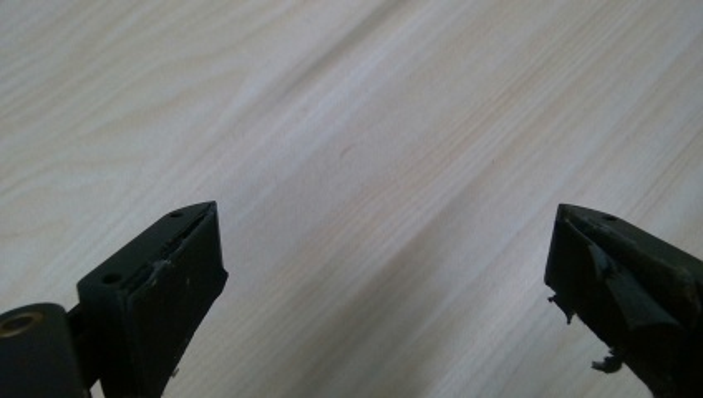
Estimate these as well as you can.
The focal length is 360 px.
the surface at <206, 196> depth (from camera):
14.9cm
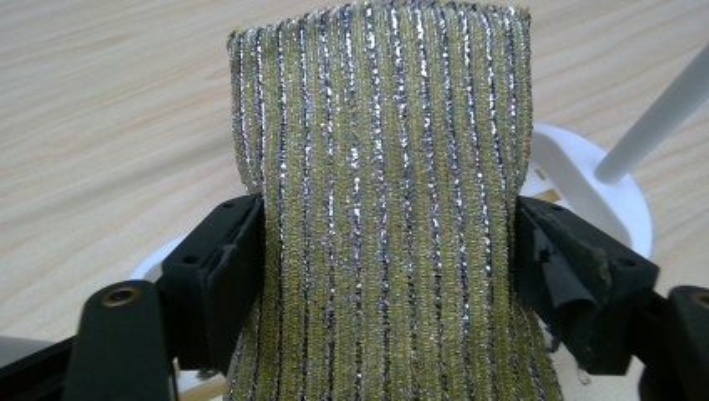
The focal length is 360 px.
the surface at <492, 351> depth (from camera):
6.8cm
